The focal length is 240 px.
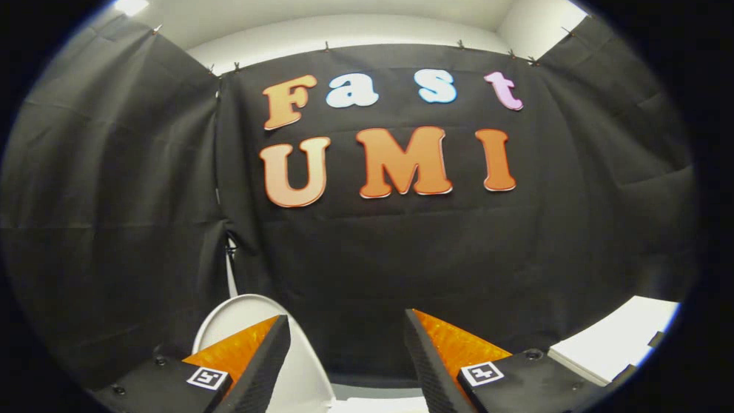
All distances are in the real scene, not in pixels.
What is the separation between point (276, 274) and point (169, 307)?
0.61 meters

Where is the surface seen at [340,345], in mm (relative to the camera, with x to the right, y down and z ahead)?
(-127, 868, 1087)

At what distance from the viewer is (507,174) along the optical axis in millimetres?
952

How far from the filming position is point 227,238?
1105 mm

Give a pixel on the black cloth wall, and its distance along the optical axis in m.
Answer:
(385, 262), 1.011 m

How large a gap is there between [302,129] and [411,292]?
100.5 cm

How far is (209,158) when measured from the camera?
1001 mm

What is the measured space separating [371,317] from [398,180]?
2.476ft

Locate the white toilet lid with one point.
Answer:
[297, 381]

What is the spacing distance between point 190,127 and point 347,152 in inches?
31.52

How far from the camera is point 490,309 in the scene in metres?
0.95

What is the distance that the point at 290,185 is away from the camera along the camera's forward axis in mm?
1052

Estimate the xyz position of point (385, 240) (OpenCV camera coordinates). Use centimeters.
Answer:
(8.2, 16.8, 100.9)

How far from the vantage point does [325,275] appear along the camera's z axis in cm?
105.5

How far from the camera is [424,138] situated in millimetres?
996

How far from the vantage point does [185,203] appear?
0.85 meters

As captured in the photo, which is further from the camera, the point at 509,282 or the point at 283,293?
the point at 283,293
